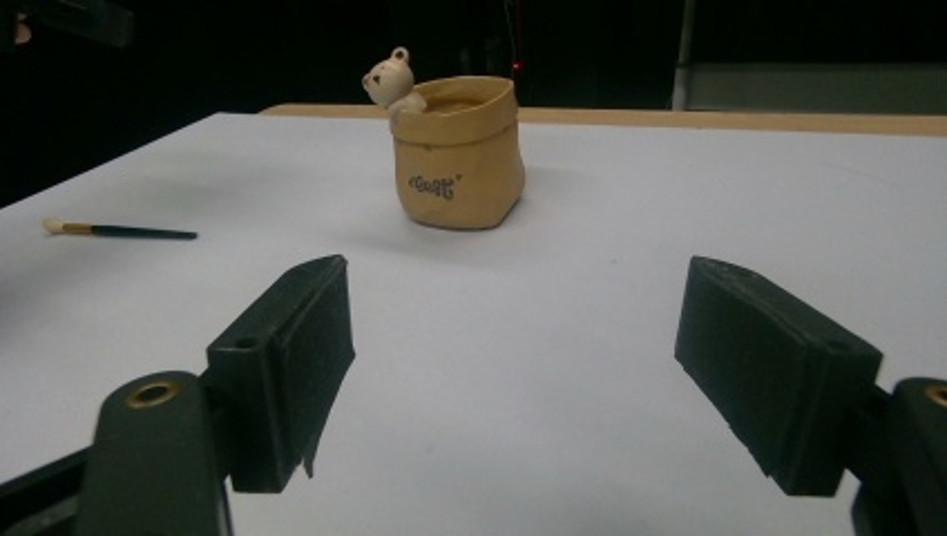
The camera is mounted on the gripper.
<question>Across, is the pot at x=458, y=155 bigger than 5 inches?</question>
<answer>No</answer>
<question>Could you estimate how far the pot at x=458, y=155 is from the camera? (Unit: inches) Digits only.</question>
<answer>10.8</answer>
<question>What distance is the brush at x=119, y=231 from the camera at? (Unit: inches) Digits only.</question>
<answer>15.1</answer>
